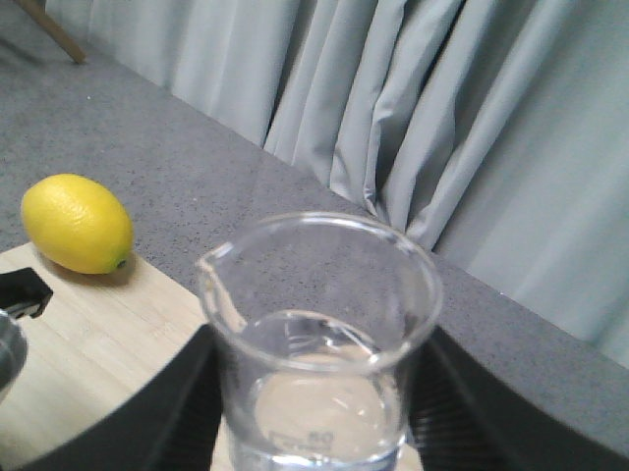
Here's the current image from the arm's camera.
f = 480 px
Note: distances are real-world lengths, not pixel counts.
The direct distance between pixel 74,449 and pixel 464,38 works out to fifty-four centimetres.
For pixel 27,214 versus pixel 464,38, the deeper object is pixel 464,38.
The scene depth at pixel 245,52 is sixty-eight centimetres.
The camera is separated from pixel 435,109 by fifty-six centimetres.
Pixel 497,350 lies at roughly fifty-one centimetres from the camera.
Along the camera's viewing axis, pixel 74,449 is seven centimetres out.
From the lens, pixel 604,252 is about fifty-five centimetres away.
